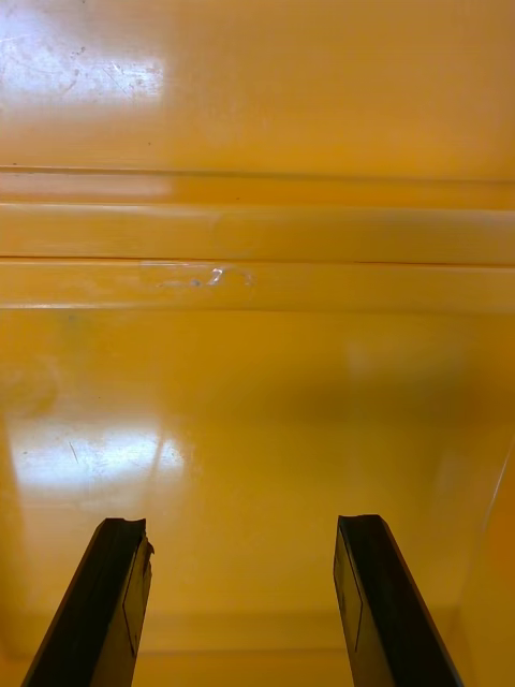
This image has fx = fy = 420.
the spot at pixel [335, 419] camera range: 211 mm
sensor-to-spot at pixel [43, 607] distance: 258 mm
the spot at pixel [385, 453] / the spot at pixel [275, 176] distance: 149 mm
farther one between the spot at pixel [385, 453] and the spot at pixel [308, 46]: The spot at pixel [385, 453]
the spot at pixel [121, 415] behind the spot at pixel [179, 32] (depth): 58 mm
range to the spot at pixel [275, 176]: 167 mm
